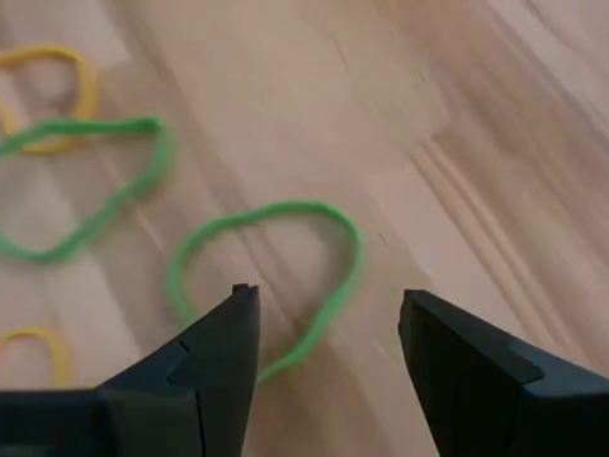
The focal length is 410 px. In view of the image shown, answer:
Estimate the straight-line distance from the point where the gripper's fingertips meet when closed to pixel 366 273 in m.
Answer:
0.022

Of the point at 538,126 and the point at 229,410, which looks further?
the point at 538,126

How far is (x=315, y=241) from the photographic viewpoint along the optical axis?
13.1 centimetres

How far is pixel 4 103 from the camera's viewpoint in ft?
0.486

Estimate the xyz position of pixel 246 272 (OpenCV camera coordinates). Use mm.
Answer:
(-18, 14, 129)

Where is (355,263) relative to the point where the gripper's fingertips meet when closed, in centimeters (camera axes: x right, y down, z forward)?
(0.8, -0.8, 1.9)

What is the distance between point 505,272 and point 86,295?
0.131 metres

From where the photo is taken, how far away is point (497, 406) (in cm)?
6.4

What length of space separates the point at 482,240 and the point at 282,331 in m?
0.068

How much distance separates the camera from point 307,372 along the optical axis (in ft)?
0.398

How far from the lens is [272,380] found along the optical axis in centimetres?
12.1

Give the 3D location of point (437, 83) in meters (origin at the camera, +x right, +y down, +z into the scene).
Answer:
(0.045, -0.050, 0.142)

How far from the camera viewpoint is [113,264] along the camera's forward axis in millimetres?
132

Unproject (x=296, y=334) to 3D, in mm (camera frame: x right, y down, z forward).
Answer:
(-3, 32, 124)

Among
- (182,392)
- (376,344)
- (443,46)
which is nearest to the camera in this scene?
(182,392)

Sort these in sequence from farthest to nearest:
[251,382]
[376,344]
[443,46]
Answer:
[443,46], [376,344], [251,382]

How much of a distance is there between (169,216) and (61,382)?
0.060 metres

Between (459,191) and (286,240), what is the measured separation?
58 mm

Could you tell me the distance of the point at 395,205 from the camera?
132 millimetres

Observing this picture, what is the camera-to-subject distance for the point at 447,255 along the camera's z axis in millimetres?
128

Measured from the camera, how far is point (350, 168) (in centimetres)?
13.6

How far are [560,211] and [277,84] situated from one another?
0.332ft

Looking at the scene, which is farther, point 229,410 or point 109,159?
point 109,159

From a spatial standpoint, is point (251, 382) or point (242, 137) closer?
point (251, 382)

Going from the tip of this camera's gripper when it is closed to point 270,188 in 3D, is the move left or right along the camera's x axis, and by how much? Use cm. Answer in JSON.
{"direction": "left", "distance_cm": 1.9}

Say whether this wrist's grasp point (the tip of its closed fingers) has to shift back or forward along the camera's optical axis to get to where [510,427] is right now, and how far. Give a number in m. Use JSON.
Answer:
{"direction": "back", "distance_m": 0.049}

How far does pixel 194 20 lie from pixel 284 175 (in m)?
0.071
